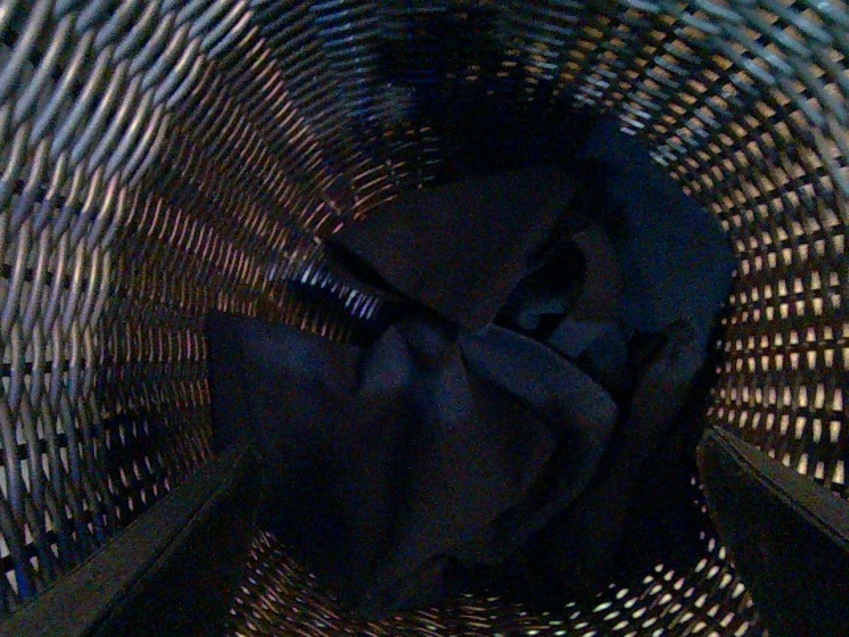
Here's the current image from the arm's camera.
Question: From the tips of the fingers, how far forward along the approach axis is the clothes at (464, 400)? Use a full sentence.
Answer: The axial distance from the jaws to the clothes at (464, 400) is 14.1 cm.

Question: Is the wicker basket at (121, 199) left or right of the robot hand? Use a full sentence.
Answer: The side of the gripper that the wicker basket at (121, 199) is on is the left.

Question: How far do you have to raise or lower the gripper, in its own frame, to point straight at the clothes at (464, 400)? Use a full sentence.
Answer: In the end effector's frame, the vertical correction needed to align with the clothes at (464, 400) is 10.0 cm down.

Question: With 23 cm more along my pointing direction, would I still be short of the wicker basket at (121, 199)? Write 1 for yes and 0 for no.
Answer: 0

